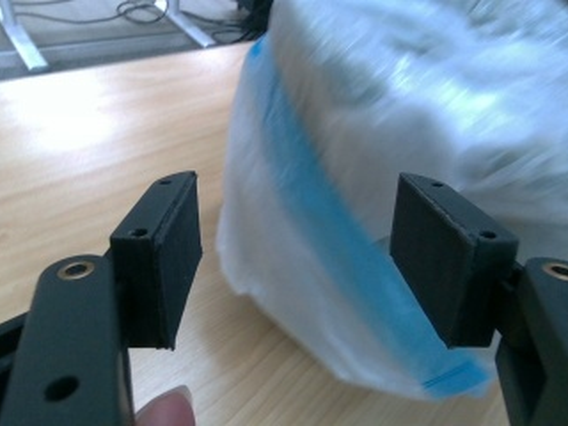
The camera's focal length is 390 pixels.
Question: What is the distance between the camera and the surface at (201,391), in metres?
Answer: The camera is 0.236 metres from the surface at (201,391).

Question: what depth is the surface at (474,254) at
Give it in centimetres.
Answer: Its depth is about 7.7 centimetres.

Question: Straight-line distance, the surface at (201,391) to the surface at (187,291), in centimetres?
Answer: It's about 16.7 centimetres.

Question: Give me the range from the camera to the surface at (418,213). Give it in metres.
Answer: Depth: 0.099 metres.

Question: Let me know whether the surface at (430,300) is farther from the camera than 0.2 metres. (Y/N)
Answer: N

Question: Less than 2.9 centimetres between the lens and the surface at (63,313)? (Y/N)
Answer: N

